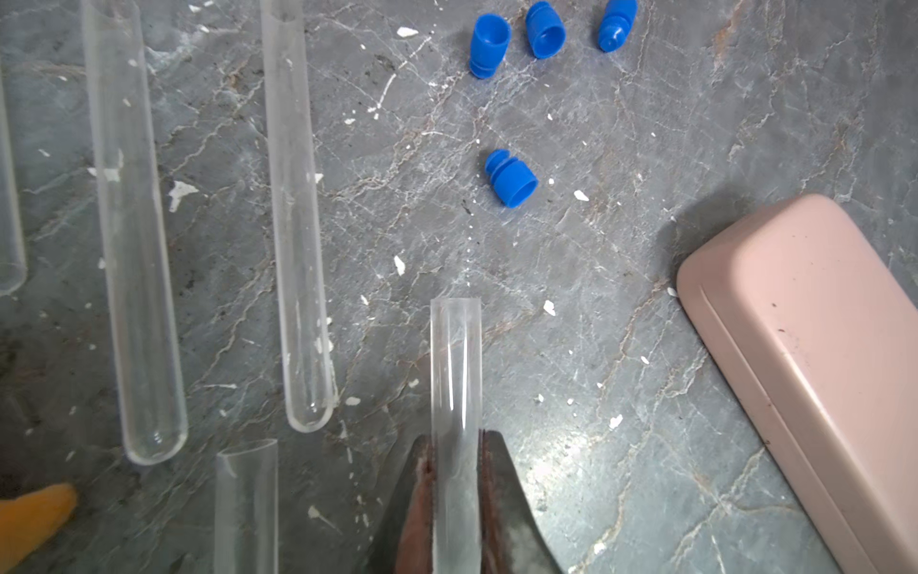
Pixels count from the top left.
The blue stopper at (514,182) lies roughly 3.6 inches from the fingertips.
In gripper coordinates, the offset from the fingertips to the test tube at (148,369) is 3.9 inches left, 0.7 inches up and 0.6 inches forward.
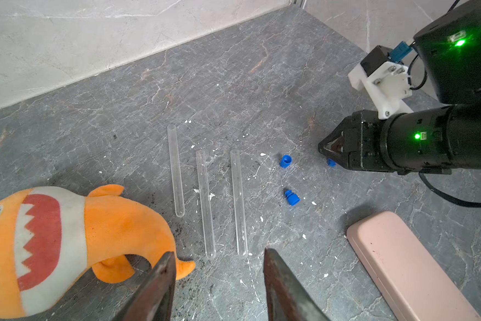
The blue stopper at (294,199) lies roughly 8.1 inches from the fingertips.
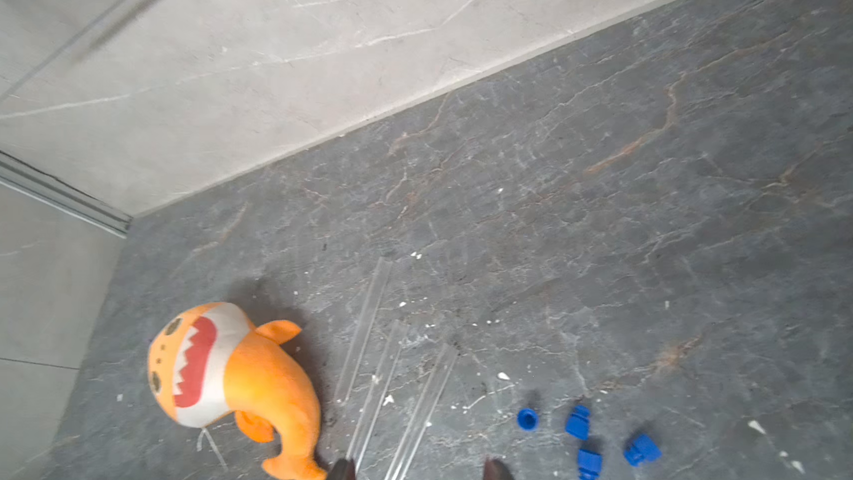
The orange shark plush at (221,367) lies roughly 11.6 inches from the fingertips.
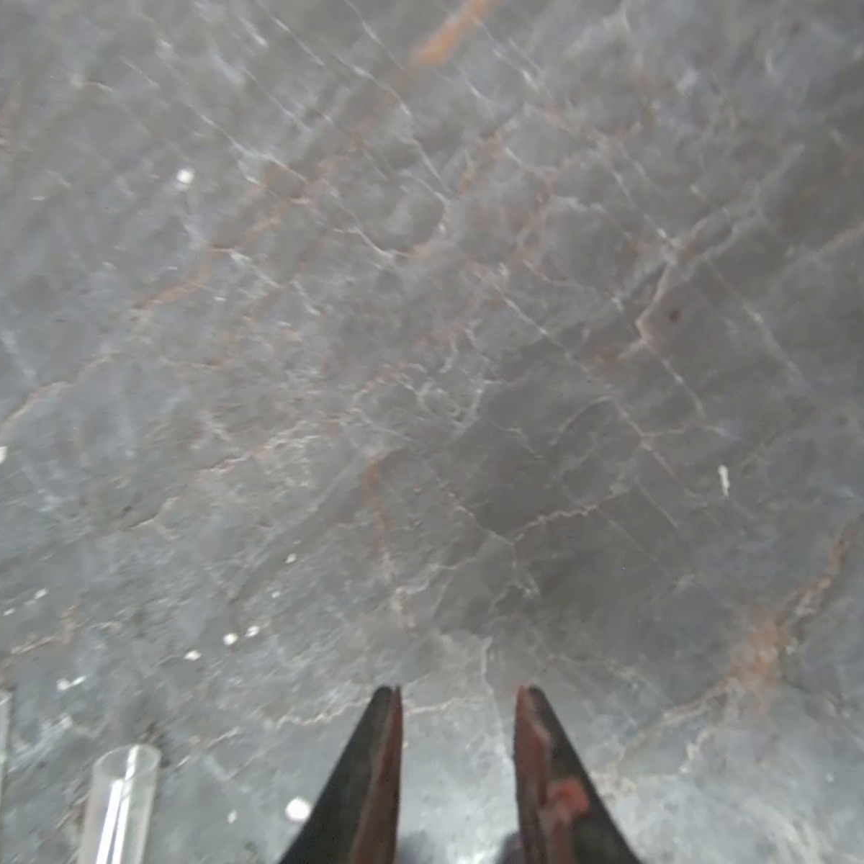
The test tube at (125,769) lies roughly 4.5 inches from the fingertips.
